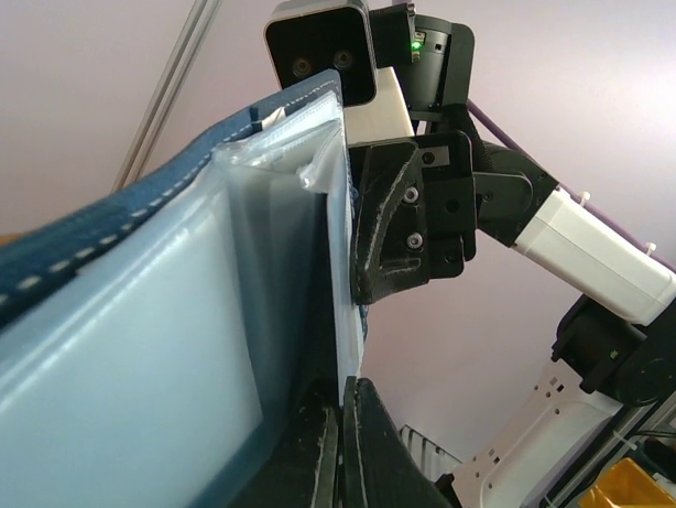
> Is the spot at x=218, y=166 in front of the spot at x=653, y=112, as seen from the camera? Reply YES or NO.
YES
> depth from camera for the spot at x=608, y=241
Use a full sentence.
The spot at x=608, y=241 lies at roughly 33.0 centimeters from the camera.
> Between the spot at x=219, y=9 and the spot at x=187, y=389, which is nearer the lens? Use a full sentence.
Of the spot at x=187, y=389 and the spot at x=219, y=9, the camera is closer to the spot at x=187, y=389.
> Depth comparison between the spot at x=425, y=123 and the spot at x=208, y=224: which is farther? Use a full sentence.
Of the spot at x=425, y=123 and the spot at x=208, y=224, the more distant from the viewpoint is the spot at x=425, y=123.
